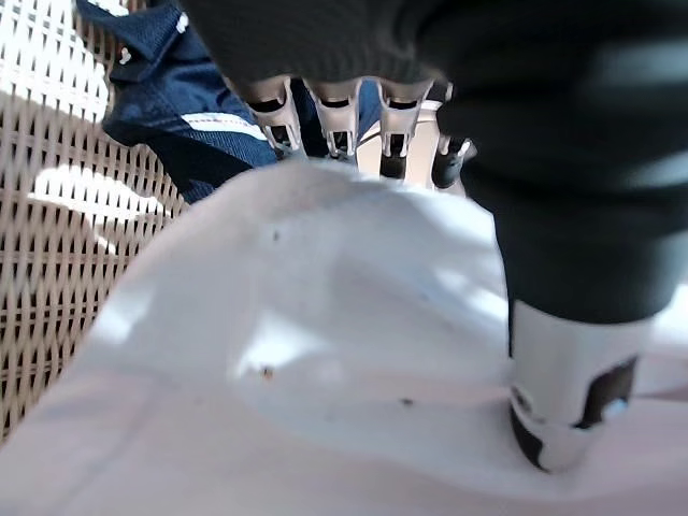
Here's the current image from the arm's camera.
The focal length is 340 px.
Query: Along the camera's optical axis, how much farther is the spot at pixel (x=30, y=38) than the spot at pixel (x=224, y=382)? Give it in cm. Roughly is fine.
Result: around 4 centimeters
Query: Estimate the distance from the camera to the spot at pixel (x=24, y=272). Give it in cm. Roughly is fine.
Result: around 16 centimeters
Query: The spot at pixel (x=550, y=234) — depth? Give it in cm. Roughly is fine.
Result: around 6 centimeters
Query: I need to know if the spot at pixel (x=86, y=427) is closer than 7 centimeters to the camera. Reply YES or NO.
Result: NO
